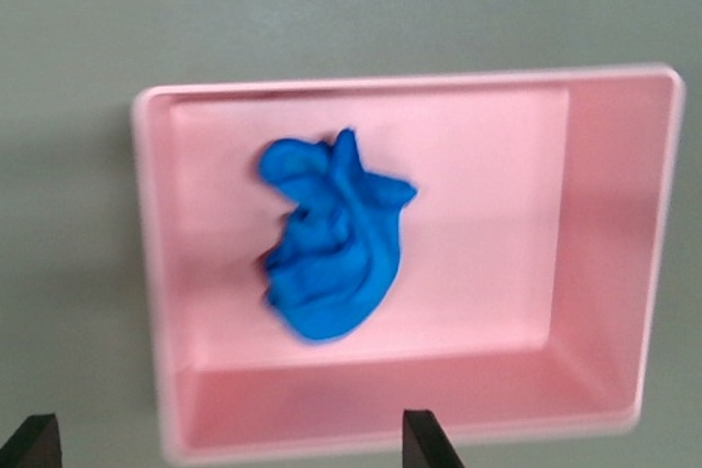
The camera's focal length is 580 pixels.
Question: With respect to the gripper, is the pink bin located at x=511, y=325 located on the left or on the right?
Answer: Right.

Question: How far in front of the tool tip does the pink bin located at x=511, y=325 sit along the gripper's axis, ignoring sideways offset? Roughly is fine. Say it as you would aloud.
Answer: Thirty-one centimetres.

